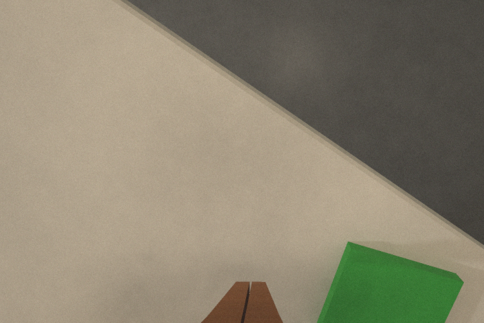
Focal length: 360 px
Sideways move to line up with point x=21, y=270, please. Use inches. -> left 5
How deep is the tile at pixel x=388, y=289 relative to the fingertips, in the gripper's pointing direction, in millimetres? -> 23
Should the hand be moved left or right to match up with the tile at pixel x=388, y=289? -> right
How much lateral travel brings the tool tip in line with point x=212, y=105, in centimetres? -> left 2
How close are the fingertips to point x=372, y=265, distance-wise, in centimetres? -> 6
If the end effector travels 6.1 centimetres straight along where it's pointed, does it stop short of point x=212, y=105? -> No
